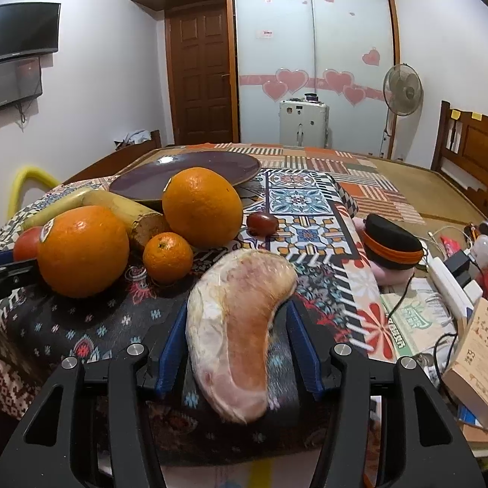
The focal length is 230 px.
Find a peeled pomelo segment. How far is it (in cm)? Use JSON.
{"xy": [240, 330], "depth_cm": 9.5}
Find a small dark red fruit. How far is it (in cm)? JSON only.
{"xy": [262, 223], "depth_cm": 18.8}
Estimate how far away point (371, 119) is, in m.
1.63
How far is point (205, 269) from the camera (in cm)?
16.3
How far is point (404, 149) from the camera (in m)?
1.50
